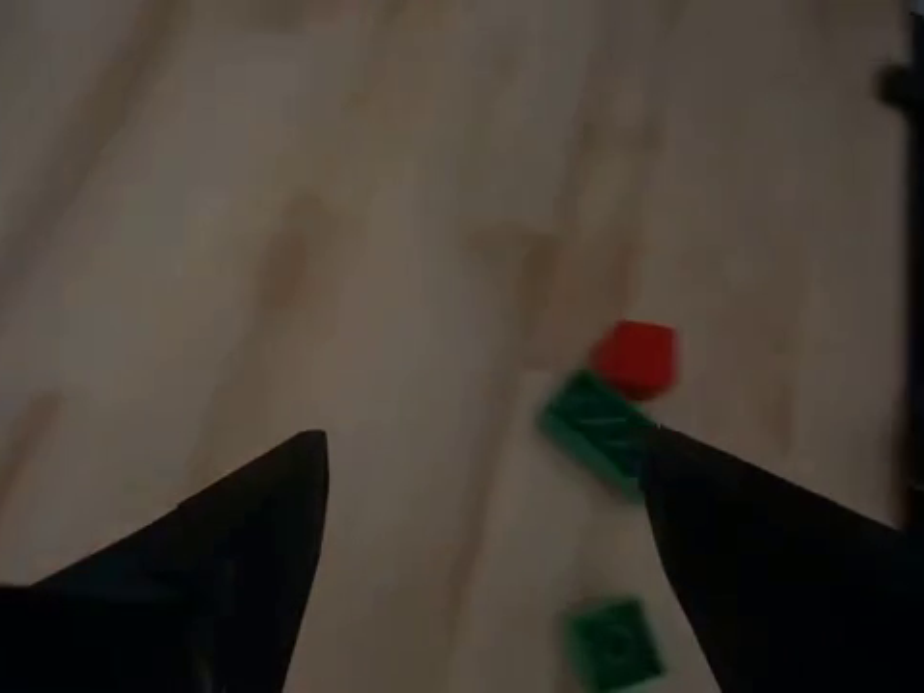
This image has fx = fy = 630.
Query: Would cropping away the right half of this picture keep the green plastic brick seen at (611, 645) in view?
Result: No.
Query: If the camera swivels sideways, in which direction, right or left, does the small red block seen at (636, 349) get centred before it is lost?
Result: Right.
